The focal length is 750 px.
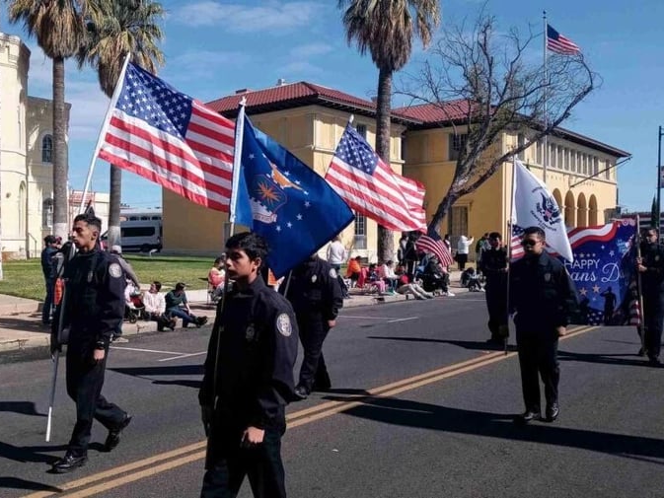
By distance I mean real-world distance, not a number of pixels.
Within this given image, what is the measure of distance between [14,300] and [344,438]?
43.3 feet

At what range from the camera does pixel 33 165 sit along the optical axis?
38.0 meters

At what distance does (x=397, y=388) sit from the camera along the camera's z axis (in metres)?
8.70

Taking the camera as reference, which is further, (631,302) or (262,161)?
(631,302)

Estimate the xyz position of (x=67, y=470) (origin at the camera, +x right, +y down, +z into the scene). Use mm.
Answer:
(-1906, 1600, 5440)

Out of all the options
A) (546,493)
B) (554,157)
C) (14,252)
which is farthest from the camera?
(554,157)

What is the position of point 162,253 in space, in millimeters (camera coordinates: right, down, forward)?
(-10244, 297, 45513)

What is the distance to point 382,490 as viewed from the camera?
5197mm

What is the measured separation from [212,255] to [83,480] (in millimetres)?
37677

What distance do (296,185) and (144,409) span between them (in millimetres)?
2861

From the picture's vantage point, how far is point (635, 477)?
5582 millimetres

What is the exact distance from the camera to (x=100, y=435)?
21.6ft

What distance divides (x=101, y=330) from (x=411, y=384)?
4.44 m

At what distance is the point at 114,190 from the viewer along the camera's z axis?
30658 millimetres

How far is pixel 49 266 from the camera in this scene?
13.9 m

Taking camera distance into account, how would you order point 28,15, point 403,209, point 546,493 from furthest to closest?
point 28,15 > point 403,209 > point 546,493

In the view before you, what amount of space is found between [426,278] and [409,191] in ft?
37.8

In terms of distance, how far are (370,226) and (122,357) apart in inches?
1172

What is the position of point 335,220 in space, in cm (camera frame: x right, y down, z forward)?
(3, -25, 661)

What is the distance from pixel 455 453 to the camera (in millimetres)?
6157

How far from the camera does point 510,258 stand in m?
8.31

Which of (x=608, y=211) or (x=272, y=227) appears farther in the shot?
(x=608, y=211)
